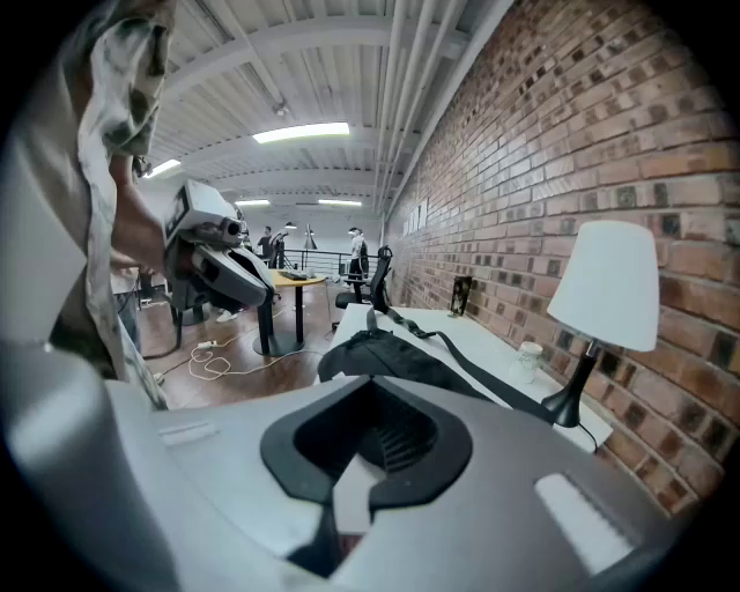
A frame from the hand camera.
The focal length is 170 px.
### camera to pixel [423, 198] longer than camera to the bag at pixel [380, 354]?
yes

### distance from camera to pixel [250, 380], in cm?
~112.7 centimetres

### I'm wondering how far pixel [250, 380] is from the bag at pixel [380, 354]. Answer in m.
~1.367 metres

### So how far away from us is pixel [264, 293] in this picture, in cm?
~16.8 centimetres

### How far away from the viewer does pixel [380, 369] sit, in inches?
~12.4 inches

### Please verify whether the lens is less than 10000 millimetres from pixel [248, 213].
yes

